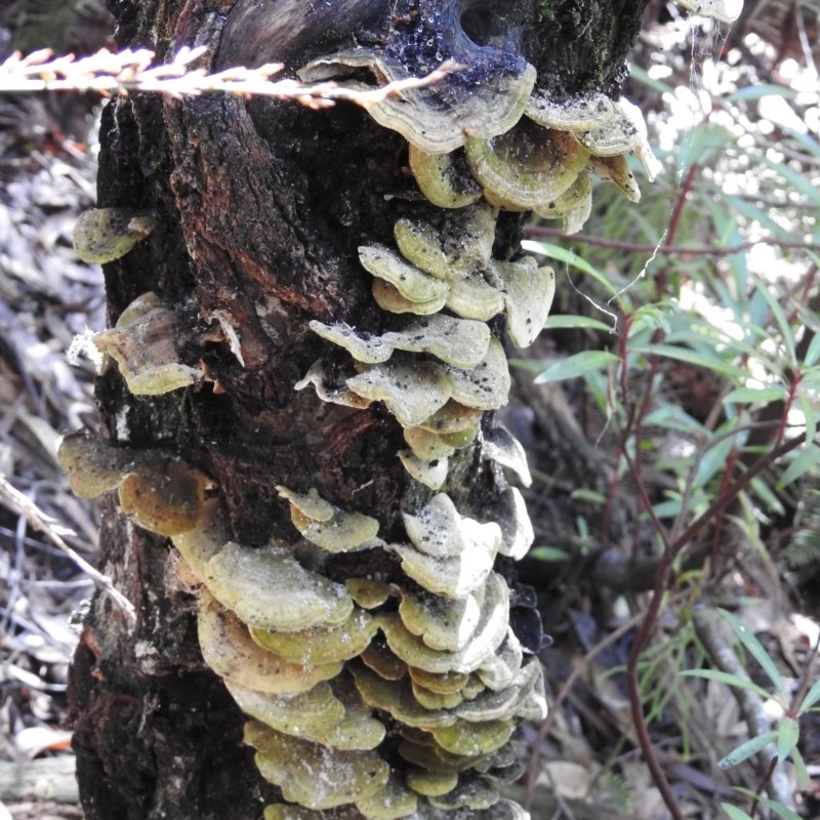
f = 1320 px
How much distance separates the camera from the bracket fungus at <149, 347>?
Answer:
About 0.475 meters
I'd like the distance from the camera to the green leaf at <695, 359>.
Answer:
About 0.661 meters
What distance separates the narrow leaf at <728, 681> from the camera?
Answer:
About 0.570 meters
Range to pixel <399, 466>?
Answer:
About 0.508 meters
For this image, determine the depth of the fungal cap at <436, 106>.
Answer:
About 0.436 meters
